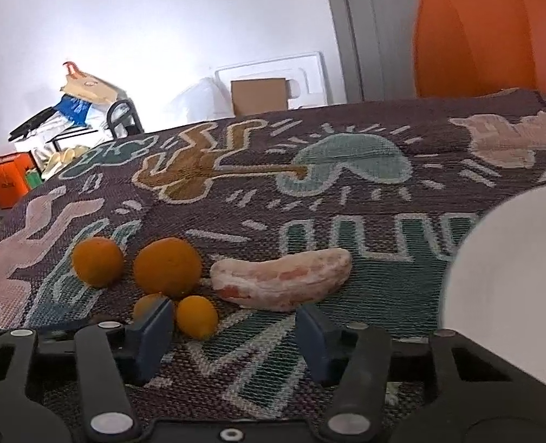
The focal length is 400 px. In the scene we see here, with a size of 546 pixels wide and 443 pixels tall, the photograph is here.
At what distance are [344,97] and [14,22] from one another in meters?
1.746

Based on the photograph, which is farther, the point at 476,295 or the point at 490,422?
the point at 476,295

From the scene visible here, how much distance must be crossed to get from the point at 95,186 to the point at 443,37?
0.553 meters

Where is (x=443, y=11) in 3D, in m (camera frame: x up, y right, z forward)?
(0.334, 0.285, 0.549)

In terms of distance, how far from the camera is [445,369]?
74 mm

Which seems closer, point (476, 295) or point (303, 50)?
point (476, 295)

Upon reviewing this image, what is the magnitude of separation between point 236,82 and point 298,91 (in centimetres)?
26.2

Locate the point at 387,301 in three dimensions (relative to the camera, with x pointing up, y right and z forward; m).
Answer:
(-0.043, 0.063, 0.212)

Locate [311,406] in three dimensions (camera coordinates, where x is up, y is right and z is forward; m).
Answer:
(-0.084, 0.019, 0.171)

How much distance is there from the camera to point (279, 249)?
0.266 meters

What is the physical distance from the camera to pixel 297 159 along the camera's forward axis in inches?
14.22

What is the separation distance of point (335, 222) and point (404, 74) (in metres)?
1.447

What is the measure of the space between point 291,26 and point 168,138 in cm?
122.9

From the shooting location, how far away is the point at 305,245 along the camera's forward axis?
0.861 feet

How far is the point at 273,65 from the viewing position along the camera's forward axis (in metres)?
1.583

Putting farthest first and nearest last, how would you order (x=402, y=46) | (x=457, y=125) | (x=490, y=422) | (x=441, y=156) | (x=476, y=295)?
(x=402, y=46), (x=457, y=125), (x=441, y=156), (x=476, y=295), (x=490, y=422)

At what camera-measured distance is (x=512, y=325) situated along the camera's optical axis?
0.535 feet

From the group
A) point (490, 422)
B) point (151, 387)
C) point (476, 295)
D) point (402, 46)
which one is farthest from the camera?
point (402, 46)

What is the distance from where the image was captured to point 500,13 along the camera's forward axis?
54.6 centimetres

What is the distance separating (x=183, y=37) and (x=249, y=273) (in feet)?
5.340

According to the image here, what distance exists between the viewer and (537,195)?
0.198 meters

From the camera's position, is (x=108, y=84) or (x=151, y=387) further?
(x=108, y=84)

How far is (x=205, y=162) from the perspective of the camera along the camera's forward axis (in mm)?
393
